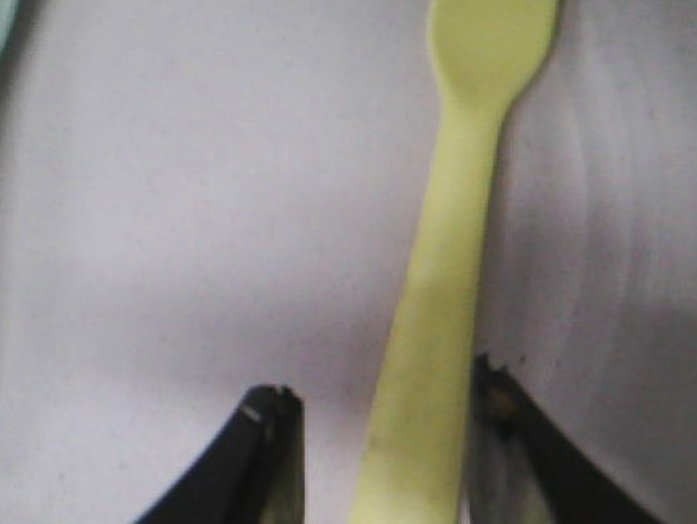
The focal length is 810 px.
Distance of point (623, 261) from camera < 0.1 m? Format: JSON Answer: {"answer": false}
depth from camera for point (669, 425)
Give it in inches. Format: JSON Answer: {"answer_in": 6.3}
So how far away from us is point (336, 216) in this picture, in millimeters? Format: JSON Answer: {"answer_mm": 174}
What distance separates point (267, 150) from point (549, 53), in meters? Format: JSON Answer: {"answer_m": 0.063}
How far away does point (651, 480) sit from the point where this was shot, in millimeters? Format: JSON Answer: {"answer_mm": 160}
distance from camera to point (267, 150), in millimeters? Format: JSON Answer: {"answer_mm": 173}
